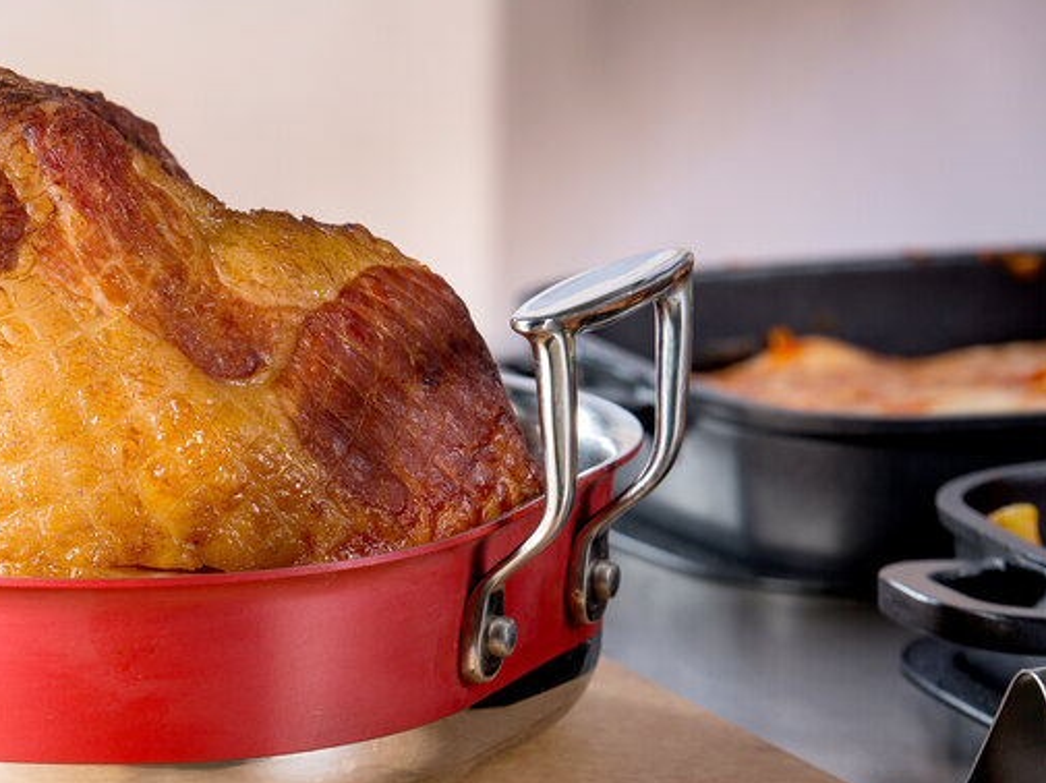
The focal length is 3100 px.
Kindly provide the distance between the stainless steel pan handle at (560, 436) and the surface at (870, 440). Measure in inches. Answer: approx 13.3 inches
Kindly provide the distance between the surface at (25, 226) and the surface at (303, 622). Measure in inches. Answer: approx 5.5 inches
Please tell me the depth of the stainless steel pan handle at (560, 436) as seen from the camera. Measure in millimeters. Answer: About 823 millimeters.
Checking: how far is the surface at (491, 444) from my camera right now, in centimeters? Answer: About 88.0 centimeters.
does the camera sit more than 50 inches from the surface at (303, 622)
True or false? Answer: False.
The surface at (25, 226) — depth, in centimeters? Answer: The surface at (25, 226) sits about 84.2 centimeters away.
